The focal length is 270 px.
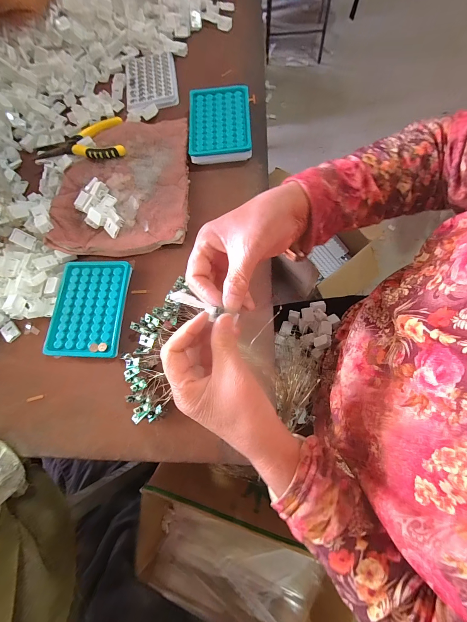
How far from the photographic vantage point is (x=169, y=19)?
0.50 meters

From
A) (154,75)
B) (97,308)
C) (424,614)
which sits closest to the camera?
(424,614)

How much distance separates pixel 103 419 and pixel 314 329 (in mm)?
344

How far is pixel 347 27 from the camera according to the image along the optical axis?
1.39m

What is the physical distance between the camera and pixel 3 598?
0.912ft

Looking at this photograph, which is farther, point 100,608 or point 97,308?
point 100,608

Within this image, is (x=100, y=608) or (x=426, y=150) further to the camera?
(x=100, y=608)

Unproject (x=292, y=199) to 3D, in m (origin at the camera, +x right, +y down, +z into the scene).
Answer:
(0.049, -0.093, 0.223)

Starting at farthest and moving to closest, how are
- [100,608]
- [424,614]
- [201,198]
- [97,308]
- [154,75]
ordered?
1. [100,608]
2. [154,75]
3. [201,198]
4. [97,308]
5. [424,614]

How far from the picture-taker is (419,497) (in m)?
0.19

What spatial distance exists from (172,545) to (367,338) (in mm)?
729

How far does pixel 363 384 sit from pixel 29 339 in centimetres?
42.9

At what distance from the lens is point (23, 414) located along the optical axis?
13.61 inches

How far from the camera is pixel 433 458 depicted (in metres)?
0.17

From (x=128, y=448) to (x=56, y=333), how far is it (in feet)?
0.58

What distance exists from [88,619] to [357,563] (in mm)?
659

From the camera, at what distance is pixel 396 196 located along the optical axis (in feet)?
0.88

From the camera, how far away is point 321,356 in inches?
17.13

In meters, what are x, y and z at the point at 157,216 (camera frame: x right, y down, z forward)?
(-0.112, -0.139, 0.392)

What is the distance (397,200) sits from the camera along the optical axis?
0.893ft

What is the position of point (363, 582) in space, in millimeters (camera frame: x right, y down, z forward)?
(97, 204, 200)

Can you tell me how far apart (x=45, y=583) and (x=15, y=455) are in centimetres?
18.8

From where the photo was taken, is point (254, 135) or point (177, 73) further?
point (177, 73)
